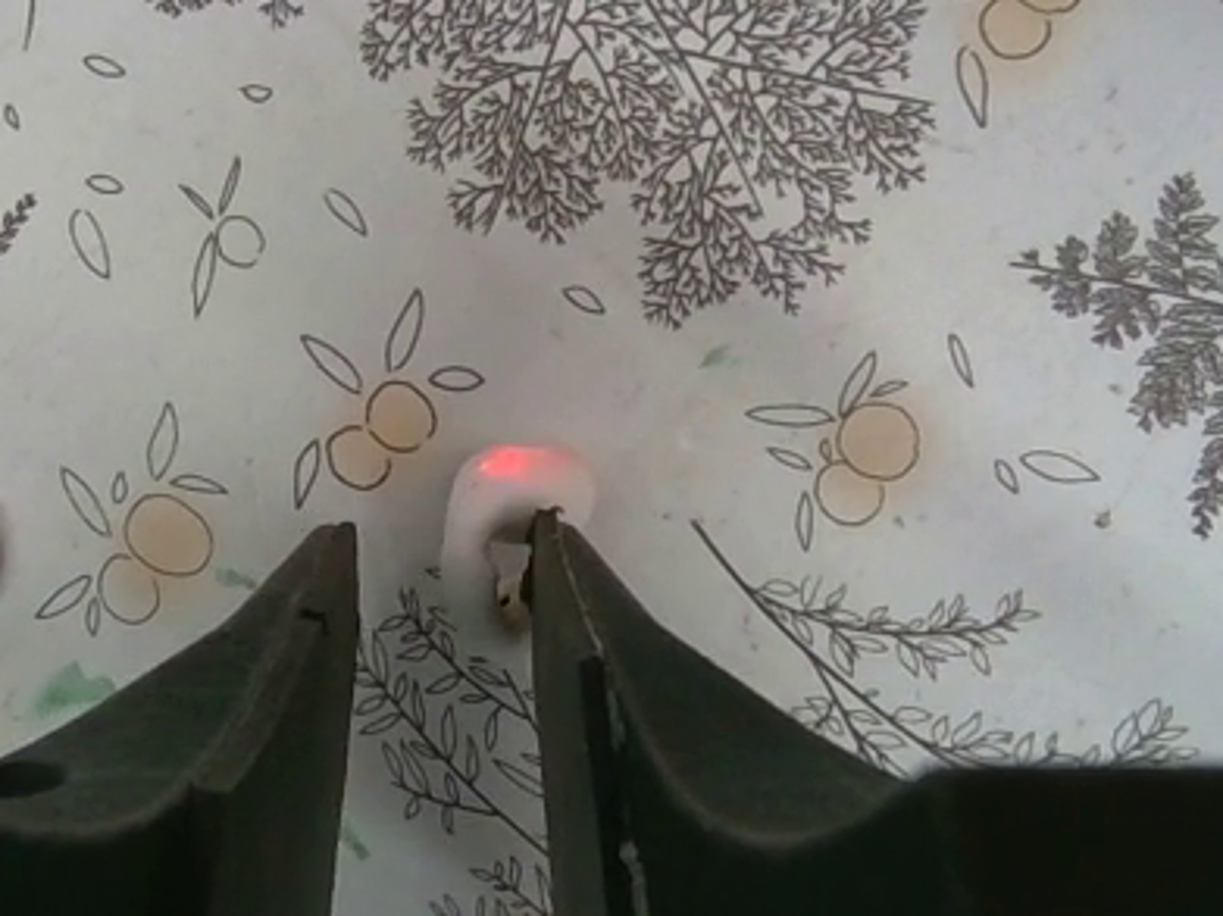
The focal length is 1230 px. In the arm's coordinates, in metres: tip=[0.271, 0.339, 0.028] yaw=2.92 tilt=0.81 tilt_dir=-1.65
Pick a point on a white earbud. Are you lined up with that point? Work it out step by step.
White earbud: pixel (508, 501)
Spot straight below the gripper: (459, 532)
Gap right in the picture ~ 0.006 m
Gap up in the picture ~ 0.004 m
Picture right, in the arm's axes = (cos(yaw), sin(yaw)) = (cos(2.92), sin(2.92)) = (-0.976, 0.220)
Picture up, in the arm's axes = (-sin(yaw), cos(yaw)) = (-0.220, -0.976)
Move = gap right * picture right + gap up * picture up = 0.006 * (-0.976, 0.220) + 0.004 * (-0.220, -0.976) = (-0.007, -0.003) m
Target = tip + move = (0.271, 0.339) + (-0.007, -0.003) = (0.264, 0.336) m
Length of the move = sqrt((-0.007)**2 + (-0.003)**2) = 0.008 m
Lined up (within 0.02 m)? 0.008 < 0.02, so yes
